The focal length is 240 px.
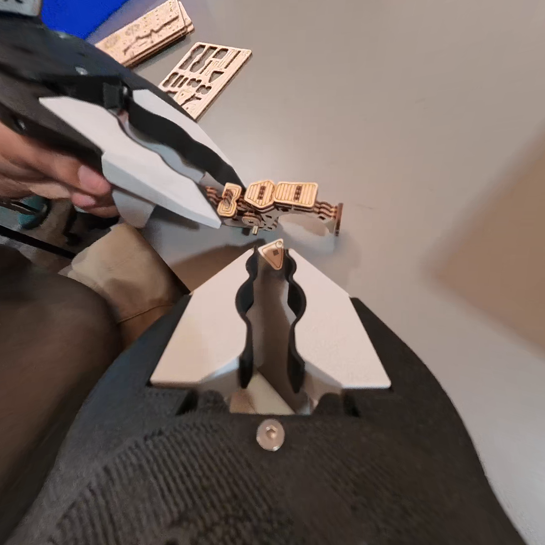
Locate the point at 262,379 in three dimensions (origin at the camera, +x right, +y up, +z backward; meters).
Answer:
(-0.006, -0.066, -0.146)

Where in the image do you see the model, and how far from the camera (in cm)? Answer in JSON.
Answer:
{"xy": [283, 199], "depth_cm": 13.2}

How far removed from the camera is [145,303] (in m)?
0.276

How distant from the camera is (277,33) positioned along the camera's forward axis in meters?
0.252

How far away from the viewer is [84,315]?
0.766 ft

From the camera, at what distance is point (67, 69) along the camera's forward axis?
130 mm

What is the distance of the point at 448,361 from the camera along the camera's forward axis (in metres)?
0.119

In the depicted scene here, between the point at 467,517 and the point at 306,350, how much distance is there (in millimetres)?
43

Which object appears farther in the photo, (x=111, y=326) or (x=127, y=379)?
(x=111, y=326)

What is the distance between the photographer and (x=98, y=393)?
0.201 ft

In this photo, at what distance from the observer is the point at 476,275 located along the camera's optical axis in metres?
0.128

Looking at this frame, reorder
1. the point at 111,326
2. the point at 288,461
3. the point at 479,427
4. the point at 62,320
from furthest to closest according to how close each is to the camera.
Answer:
the point at 111,326
the point at 62,320
the point at 479,427
the point at 288,461

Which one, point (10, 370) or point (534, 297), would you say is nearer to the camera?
point (534, 297)

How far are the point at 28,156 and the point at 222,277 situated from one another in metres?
0.143

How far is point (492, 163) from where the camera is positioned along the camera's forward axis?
146 millimetres

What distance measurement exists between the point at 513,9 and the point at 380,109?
0.126 metres

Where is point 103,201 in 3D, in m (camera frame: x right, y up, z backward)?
(-0.127, 0.053, -0.177)
